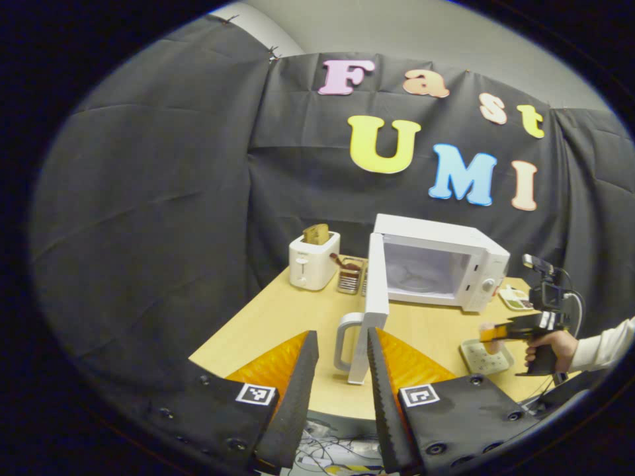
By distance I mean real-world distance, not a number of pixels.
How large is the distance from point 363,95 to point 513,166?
36.51 inches

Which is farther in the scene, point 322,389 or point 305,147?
point 305,147

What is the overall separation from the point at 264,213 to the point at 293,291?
53.8cm

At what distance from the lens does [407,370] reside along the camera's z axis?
0.08 m

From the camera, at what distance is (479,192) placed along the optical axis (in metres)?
0.84

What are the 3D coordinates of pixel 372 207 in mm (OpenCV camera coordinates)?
(266, -171, 991)

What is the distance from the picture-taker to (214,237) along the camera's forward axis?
861mm

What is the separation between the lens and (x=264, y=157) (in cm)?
97.9

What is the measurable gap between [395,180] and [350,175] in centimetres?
21.9

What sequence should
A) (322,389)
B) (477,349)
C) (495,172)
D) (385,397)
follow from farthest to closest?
(495,172)
(477,349)
(322,389)
(385,397)

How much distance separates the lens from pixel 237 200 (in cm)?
95.7

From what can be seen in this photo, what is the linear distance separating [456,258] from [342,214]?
583mm

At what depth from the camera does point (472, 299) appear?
52.0cm

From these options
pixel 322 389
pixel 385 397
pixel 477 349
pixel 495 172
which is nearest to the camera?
pixel 385 397

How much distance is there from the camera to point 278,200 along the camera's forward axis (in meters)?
1.04

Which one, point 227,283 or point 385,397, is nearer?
point 385,397

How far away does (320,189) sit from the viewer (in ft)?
3.29

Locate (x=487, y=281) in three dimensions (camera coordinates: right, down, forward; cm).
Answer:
(52.4, 15.5, 48.6)

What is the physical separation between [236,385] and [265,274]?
1.15m

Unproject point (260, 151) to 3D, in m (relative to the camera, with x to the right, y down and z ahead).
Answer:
(-0.302, -0.498, 0.968)

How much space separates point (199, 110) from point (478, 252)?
1.17 metres

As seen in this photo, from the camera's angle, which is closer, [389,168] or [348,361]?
[348,361]

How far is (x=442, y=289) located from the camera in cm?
61.5
